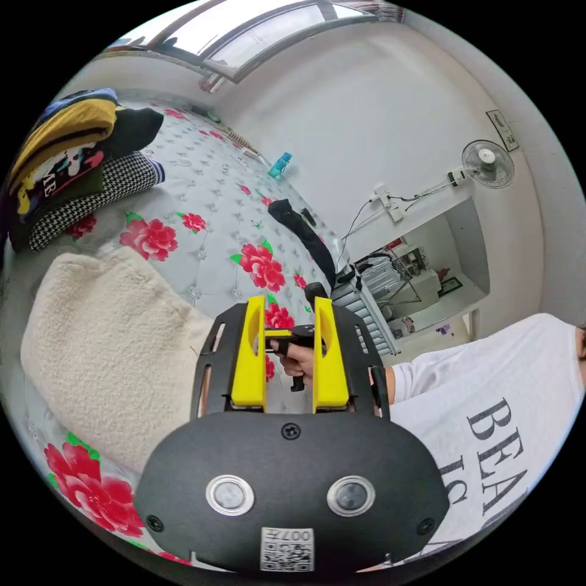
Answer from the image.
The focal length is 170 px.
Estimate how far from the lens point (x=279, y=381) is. 55.8 centimeters
